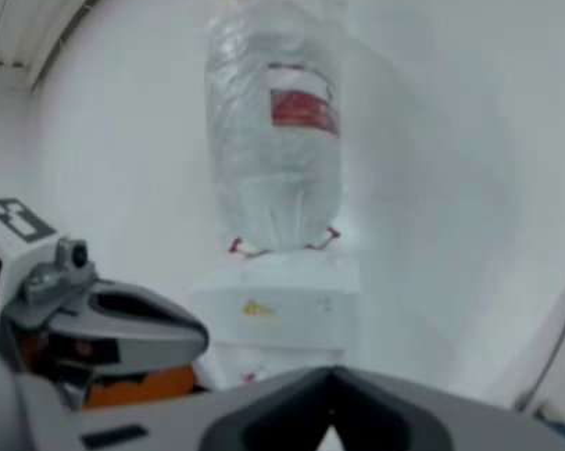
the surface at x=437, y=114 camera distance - 16 inches
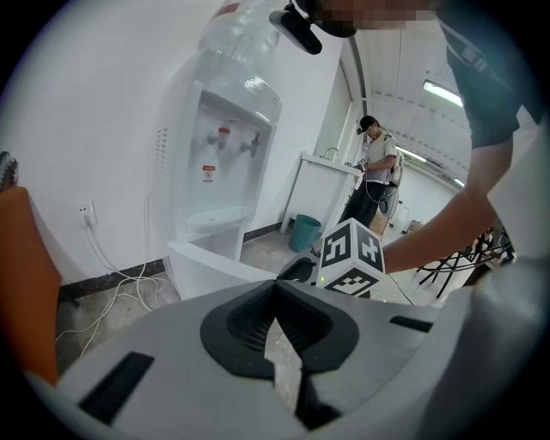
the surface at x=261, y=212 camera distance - 40 inches
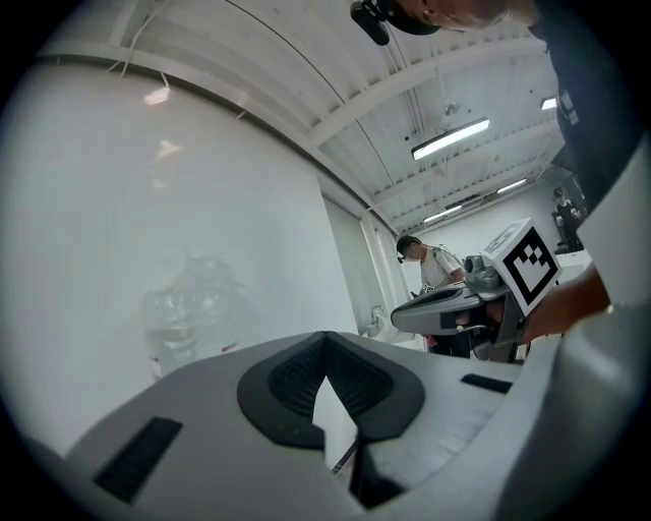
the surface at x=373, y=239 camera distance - 110 inches
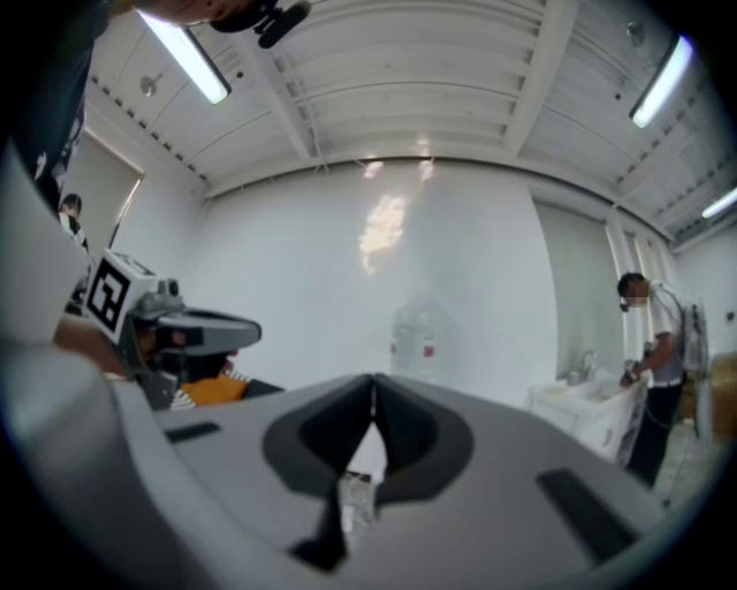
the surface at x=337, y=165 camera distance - 63 inches
